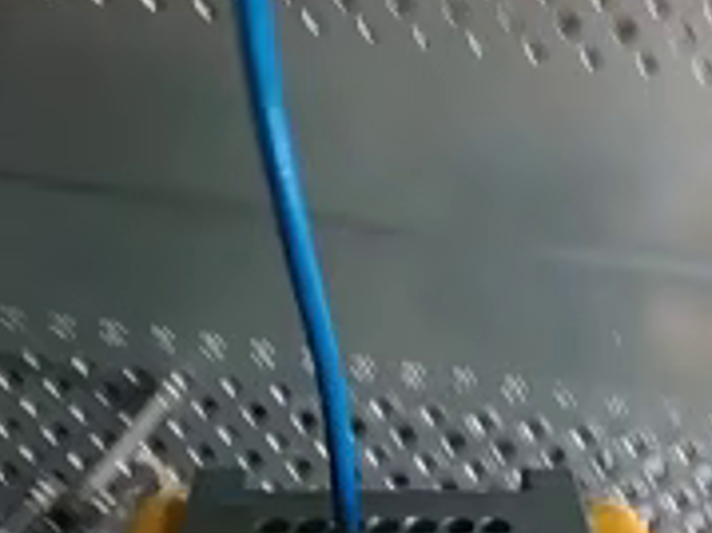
For this image, is the spot at (296,105) less than 840 mm away from the camera?
Answer: yes
Let me know the depth of the spot at (578,228). No need to be exact. Use a full sentence.
Answer: The picture puts the spot at (578,228) at a depth of 449 mm.
What is the distance between the camera and the spot at (459,240)? No need to be exact. Use a full sentence.
Answer: Judging by eye, the spot at (459,240) is 454 mm from the camera.
How far into the scene is the spot at (165,292), counting from the camera? No need to be exact. Use a full sentence.
Answer: Measured from the camera, the spot at (165,292) is 468 mm away.
What's the distance between the spot at (391,93) and the spot at (459,240)? No need to be exact. Use a full sentence.
Answer: The estimated distance from the spot at (459,240) to the spot at (391,93) is 60 mm.
At what distance from the camera does the spot at (658,280) appear? No need to be exact. Use a full sentence.
Answer: The camera sees the spot at (658,280) at a depth of 451 mm.
For this image, determine the depth of the spot at (550,141). No need to be exact. Use a full sentence.
Answer: From where the picture was taken, the spot at (550,141) is about 444 mm away.
